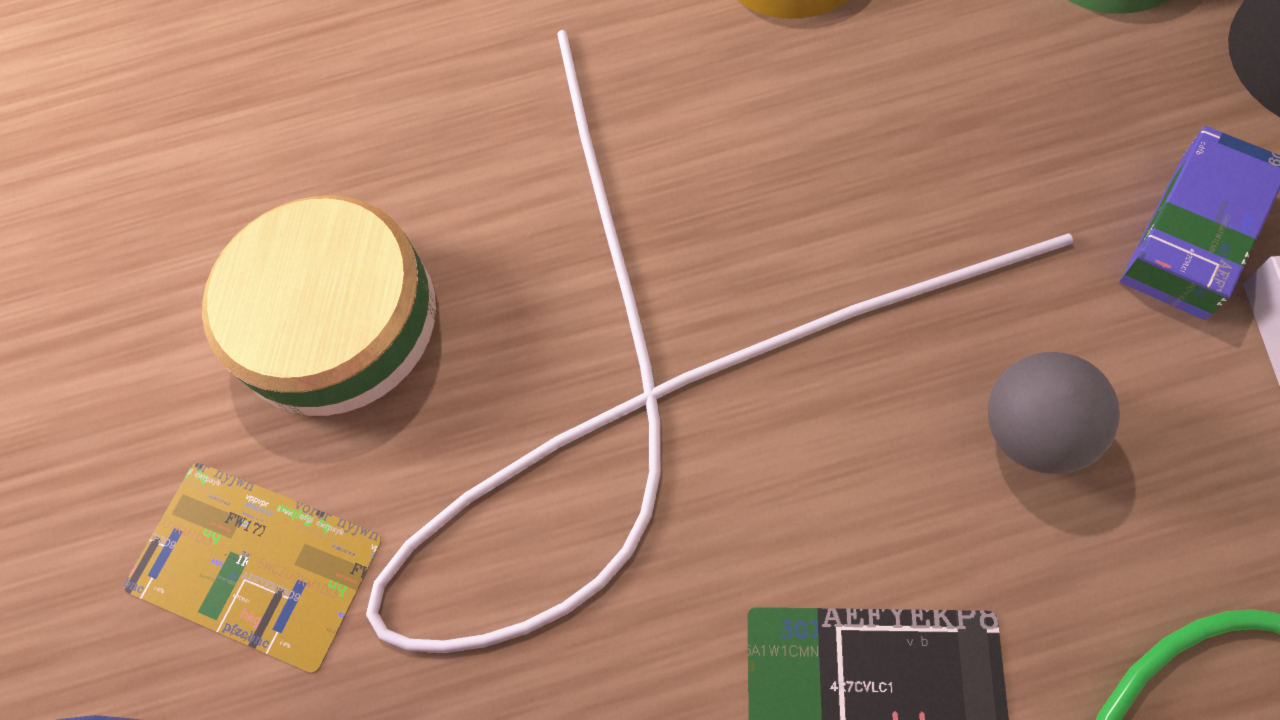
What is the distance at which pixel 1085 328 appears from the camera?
383mm

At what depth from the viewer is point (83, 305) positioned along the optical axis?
1.404ft

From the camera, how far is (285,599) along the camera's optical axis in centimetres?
36.8

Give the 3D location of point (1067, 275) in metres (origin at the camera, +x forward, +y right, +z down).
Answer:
(0.392, 0.169, -0.033)

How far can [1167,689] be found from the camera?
331 millimetres

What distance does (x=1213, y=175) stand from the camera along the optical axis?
0.379 m

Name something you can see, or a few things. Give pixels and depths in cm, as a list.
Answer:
- box [1205, 224]: 37.1 cm

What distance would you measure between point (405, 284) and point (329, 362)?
41mm

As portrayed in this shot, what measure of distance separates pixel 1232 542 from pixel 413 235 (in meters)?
0.335

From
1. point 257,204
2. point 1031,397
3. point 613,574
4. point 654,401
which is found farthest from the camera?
point 257,204

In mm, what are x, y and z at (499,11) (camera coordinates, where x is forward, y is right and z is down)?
(472, -67, -165)

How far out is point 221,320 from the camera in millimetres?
378

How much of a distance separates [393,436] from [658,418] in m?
0.105

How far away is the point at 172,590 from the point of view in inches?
14.71

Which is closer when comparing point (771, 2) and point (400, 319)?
point (400, 319)

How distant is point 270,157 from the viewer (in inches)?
17.72

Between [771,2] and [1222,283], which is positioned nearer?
[1222,283]

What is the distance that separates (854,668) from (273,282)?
25.7 cm
